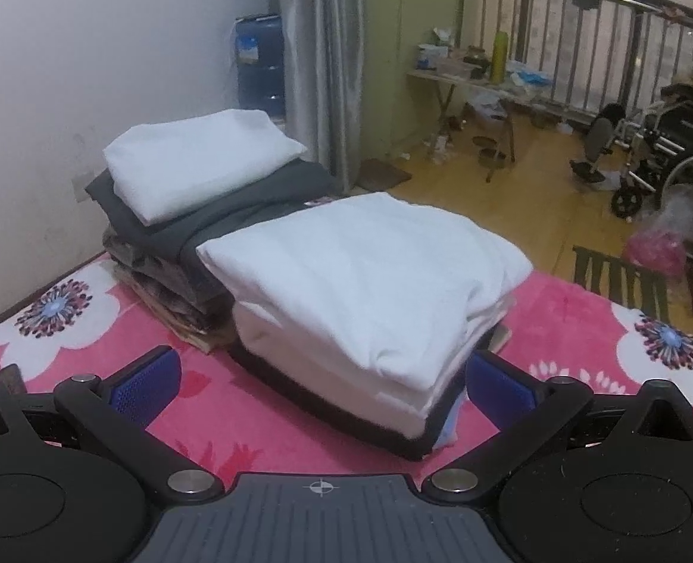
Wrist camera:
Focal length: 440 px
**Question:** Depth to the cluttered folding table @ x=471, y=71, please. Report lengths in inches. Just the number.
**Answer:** 66.5

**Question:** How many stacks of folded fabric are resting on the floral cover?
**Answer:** Two stacks

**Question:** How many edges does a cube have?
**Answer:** A cube has twelve edges.

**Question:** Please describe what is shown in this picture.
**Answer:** Folded fabric items are piled on a pink floral cover in front of a gripper, with a cluttered table, a grey curtain and a wheelchair in the background.

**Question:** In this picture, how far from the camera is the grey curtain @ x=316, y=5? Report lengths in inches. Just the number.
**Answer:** 50.5

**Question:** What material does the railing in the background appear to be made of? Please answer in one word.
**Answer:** Metal

